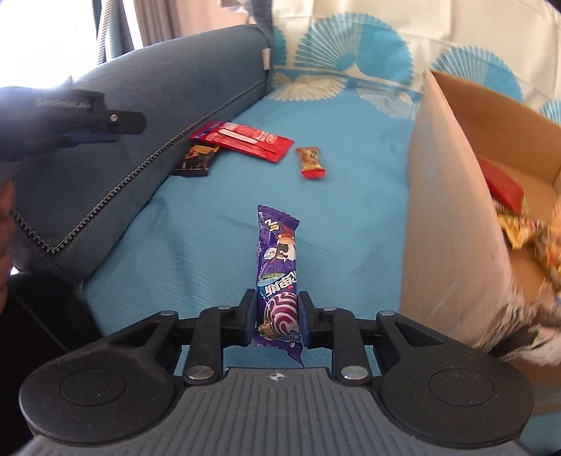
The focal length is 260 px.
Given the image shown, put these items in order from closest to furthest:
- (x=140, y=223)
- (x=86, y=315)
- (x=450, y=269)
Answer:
1. (x=450, y=269)
2. (x=86, y=315)
3. (x=140, y=223)

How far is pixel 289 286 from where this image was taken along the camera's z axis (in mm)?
131

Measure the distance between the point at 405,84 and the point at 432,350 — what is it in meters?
0.590

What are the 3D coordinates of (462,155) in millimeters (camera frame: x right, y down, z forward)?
(95, -40, 105)

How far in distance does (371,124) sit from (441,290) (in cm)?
36.4

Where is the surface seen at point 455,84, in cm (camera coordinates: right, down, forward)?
(23.1, -19.5, 23.8)

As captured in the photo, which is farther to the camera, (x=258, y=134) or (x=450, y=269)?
(x=258, y=134)

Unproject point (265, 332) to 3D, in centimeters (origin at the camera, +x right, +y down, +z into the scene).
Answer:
(-0.5, 4.5, 11.7)

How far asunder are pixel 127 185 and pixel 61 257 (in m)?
0.118

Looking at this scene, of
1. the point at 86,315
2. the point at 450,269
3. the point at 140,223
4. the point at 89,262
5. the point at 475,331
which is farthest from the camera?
the point at 140,223

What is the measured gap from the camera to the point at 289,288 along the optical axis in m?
0.130

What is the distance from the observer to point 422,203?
0.620ft

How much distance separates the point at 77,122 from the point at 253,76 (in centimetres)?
45.4

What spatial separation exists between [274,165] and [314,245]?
0.457ft

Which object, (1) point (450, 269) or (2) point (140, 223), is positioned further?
(2) point (140, 223)

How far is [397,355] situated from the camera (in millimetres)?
62

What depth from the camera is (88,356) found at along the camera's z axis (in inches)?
2.09

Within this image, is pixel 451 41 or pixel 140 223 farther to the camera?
pixel 451 41

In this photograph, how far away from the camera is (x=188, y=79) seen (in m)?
0.312

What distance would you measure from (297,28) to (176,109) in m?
0.379

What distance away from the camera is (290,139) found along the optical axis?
362 mm

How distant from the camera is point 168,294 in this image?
0.204m

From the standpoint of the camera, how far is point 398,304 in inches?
7.55
